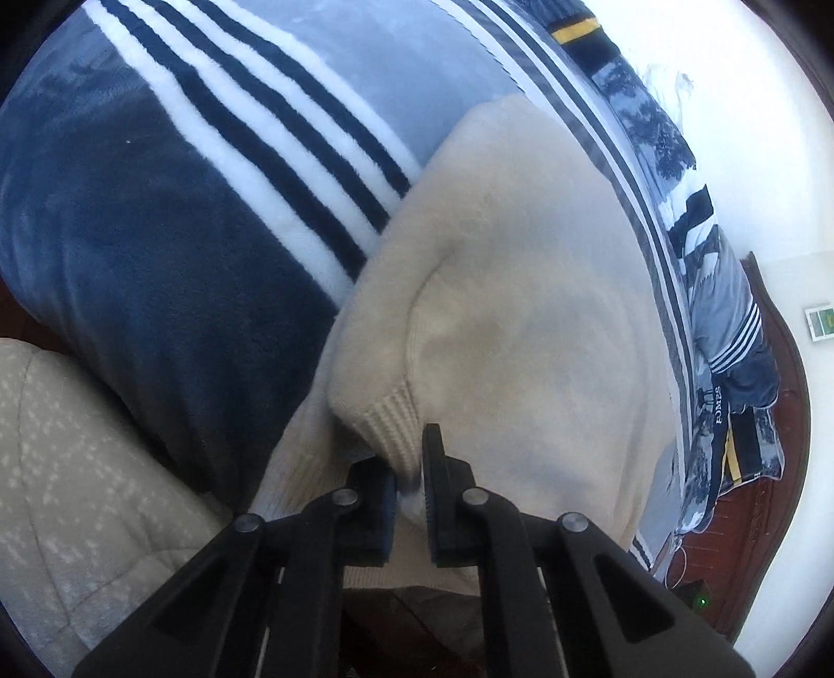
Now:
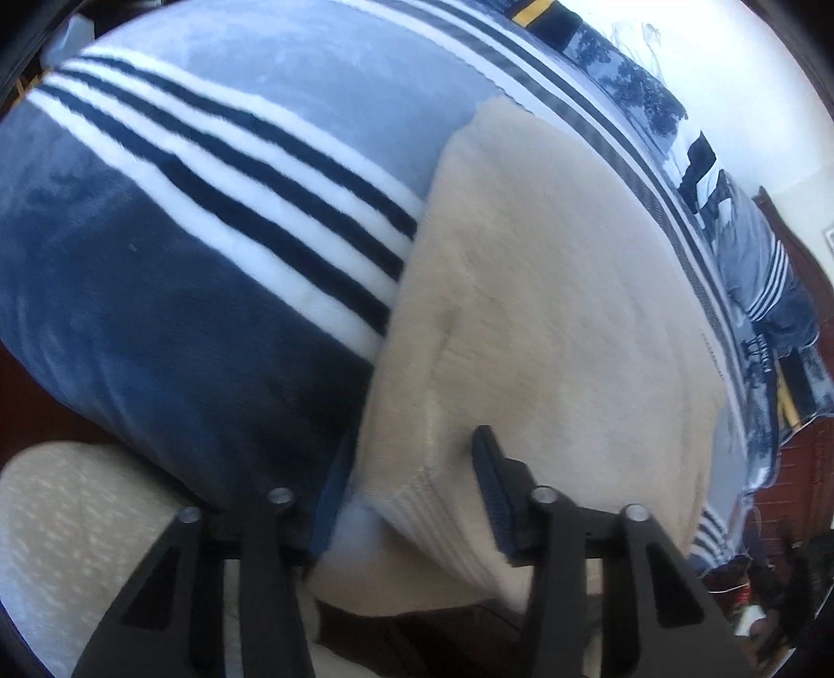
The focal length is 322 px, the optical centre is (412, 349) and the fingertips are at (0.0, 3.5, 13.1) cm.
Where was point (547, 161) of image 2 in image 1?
[546, 159]
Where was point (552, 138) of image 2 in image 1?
[561, 143]
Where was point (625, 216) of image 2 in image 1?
[614, 233]
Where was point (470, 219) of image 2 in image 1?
[462, 190]
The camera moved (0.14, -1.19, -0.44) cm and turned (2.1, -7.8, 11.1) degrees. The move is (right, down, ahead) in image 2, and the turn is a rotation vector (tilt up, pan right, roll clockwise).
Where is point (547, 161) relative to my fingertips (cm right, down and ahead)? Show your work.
Same point in image 1: (546, 159)
Lens distortion: too large to triangulate
Depth ≈ 18.1 cm
Right of the camera ≈ 9.4 cm
Down from the camera ≈ -13.0 cm
Offset = (right, down, depth) - fingertips = (9.4, -13.0, 18.1) - (0.0, 3.5, 13.1) = (9.4, -16.5, 5.0) cm
Between the fingers? no
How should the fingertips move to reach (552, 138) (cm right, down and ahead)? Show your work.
Same point in image 1: (561, 143)
Lens distortion: too large to triangulate
Depth ≈ 19.6 cm
Right of the camera ≈ 11.1 cm
Down from the camera ≈ -16.6 cm
Offset = (right, down, depth) - fingertips = (11.1, -16.6, 19.6) - (0.0, 3.5, 13.1) = (11.1, -20.1, 6.5) cm
Between the fingers? no
